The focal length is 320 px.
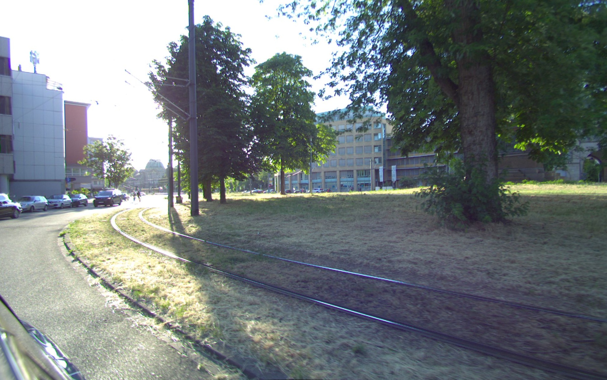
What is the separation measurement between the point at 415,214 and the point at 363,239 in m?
4.54

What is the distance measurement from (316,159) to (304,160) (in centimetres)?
271

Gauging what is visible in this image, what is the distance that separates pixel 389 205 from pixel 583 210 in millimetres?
7122

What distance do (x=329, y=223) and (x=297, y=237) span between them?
2010mm

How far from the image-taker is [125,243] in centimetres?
975

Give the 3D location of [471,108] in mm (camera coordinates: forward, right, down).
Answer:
(7842, 4305, -1936)

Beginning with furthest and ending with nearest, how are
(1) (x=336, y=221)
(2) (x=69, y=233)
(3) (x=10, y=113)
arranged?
(3) (x=10, y=113) → (2) (x=69, y=233) → (1) (x=336, y=221)

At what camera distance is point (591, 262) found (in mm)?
4977

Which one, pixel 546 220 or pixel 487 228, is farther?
pixel 546 220

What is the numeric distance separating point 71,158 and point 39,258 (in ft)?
269

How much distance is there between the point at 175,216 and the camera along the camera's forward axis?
692 inches

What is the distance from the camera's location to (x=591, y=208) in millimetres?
10589

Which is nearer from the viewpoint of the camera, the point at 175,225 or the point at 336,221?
the point at 336,221

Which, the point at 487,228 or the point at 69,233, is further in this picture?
the point at 69,233

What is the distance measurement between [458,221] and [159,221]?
1431 cm

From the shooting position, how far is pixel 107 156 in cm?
6634

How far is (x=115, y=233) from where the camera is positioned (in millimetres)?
12115

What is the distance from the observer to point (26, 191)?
146 ft

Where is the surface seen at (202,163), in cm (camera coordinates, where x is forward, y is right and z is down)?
(2180, -666, -172)

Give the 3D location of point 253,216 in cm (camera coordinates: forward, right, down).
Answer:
(1442, -208, 122)

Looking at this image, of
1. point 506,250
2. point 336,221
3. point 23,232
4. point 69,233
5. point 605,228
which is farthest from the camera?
point 23,232

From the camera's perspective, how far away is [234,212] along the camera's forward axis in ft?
54.2

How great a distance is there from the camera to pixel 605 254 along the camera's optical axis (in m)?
5.33
